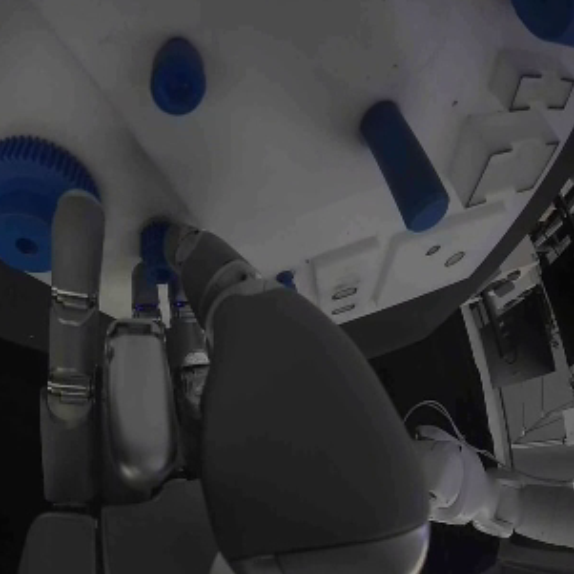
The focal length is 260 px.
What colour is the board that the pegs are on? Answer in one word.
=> White
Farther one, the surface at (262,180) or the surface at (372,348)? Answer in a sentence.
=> It's the surface at (372,348).
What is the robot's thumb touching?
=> The robot's thumb is touching the small gear held at its fingertips.
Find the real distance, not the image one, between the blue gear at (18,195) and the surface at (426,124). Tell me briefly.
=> Best guess: 6.4 inches.
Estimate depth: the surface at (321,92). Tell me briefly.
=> Depth: 3.0 inches.
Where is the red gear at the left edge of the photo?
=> The gear at the left edge is blue, not red.
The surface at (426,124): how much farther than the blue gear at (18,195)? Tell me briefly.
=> By about 1.7 inches.
